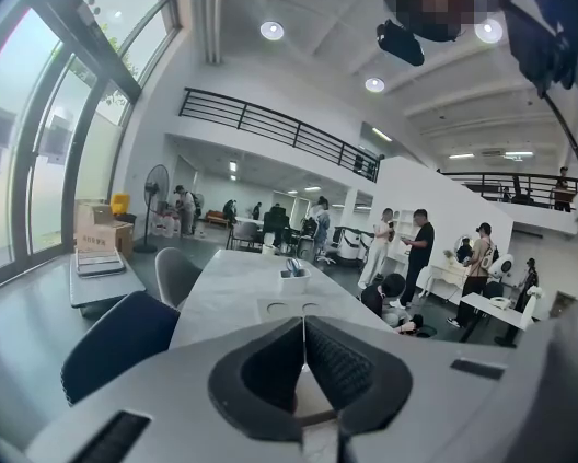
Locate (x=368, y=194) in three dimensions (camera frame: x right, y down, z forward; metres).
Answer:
(2.527, -1.203, 4.866)

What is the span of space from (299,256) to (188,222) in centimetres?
351.2

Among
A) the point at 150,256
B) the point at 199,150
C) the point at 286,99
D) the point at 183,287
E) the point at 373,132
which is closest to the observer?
the point at 183,287

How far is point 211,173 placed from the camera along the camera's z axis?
635.3 centimetres

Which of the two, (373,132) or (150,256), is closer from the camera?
(150,256)

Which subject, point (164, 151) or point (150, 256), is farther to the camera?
point (164, 151)

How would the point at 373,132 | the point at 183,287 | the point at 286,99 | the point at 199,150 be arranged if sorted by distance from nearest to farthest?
the point at 183,287 < the point at 286,99 < the point at 199,150 < the point at 373,132

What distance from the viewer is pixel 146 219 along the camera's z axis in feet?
7.401

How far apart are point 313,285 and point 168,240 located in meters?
3.717

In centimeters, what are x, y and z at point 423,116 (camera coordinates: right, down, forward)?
(468.5, -414.1, 408.7)

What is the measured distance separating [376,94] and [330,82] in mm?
1712

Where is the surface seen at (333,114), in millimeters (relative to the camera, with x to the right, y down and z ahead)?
(1252, -3447, 4135)

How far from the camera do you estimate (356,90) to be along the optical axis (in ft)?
13.197

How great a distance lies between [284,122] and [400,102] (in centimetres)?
417.4

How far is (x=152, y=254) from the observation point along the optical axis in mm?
2259

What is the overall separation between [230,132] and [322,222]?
292.8cm

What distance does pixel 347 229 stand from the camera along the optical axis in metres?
3.997

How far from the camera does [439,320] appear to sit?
1.856 m

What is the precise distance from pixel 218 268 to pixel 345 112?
5.538 meters

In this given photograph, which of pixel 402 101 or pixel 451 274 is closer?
pixel 451 274

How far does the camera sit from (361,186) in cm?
468.8

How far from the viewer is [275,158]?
3826 mm

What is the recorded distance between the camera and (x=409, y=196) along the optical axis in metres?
3.505
